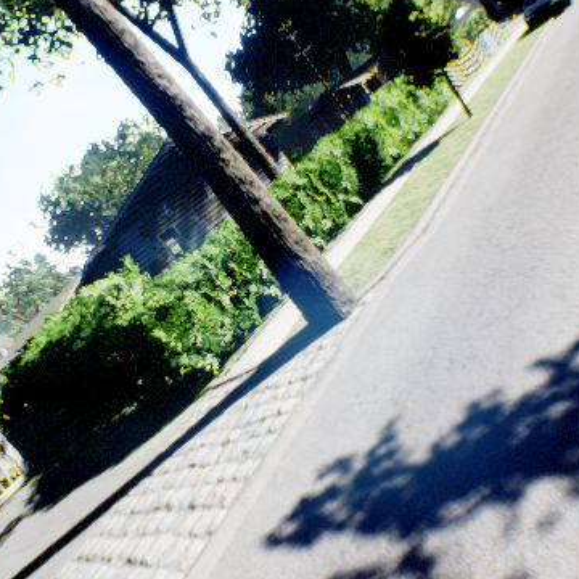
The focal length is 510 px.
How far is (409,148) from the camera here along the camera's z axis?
20155mm

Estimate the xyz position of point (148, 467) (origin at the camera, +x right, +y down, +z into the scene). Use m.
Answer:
(-2.33, 2.89, 8.32)

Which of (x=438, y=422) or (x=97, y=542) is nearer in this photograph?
(x=438, y=422)

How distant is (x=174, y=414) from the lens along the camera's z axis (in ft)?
32.8

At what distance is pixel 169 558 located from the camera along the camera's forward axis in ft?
17.5

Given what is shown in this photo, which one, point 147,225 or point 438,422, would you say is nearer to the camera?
point 438,422

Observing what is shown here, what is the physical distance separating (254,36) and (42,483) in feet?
234

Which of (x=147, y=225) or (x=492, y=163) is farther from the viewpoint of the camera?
(x=147, y=225)

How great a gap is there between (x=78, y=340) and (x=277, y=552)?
22.7ft

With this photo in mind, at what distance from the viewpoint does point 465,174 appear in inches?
442

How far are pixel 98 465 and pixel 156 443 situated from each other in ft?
7.08

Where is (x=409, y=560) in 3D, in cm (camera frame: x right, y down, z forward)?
(75, 175, 349)

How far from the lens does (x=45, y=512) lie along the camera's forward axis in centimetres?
1001

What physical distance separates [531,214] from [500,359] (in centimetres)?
309

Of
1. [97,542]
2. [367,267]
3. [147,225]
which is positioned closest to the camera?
[97,542]

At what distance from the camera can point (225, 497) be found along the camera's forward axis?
5724 mm

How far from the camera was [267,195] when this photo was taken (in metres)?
8.04

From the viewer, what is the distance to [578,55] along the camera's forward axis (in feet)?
46.3

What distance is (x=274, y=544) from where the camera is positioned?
14.8 feet

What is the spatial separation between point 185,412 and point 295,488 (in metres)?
5.02

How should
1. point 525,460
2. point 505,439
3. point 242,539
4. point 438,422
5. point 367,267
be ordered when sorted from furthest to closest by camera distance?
point 367,267
point 242,539
point 438,422
point 505,439
point 525,460

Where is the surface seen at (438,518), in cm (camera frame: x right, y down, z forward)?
(98, 154, 364)

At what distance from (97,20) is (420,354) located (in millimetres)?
6414
